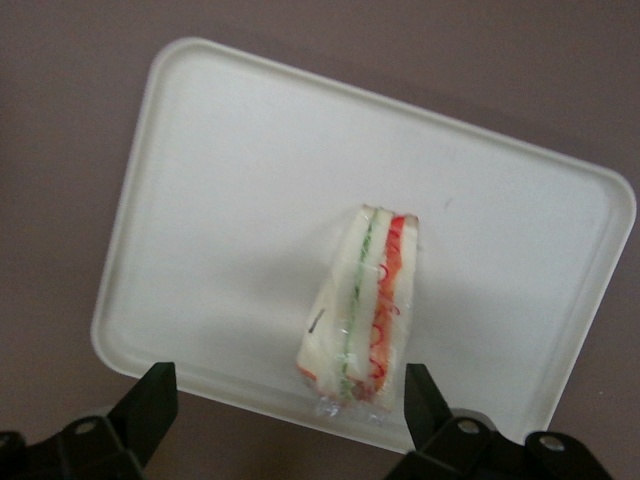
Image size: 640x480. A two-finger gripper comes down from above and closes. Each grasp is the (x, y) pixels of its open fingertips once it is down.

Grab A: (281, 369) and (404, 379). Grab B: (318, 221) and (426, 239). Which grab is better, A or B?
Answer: A

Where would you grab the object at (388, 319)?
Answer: [[298, 303], [416, 332]]

